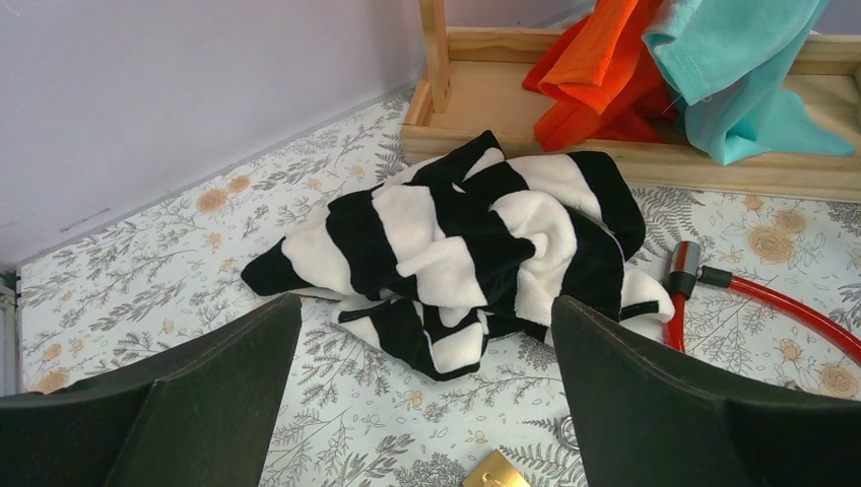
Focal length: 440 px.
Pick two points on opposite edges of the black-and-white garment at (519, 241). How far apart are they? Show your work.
True size ≈ 32.6 cm
Edge pixels: (315, 297), (638, 209)
Size in pixels = sqrt((638 - 315)^2 + (297 - 209)^2) = 335 px
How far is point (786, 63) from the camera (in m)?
0.307
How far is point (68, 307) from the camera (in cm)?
49.5
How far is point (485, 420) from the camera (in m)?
0.382
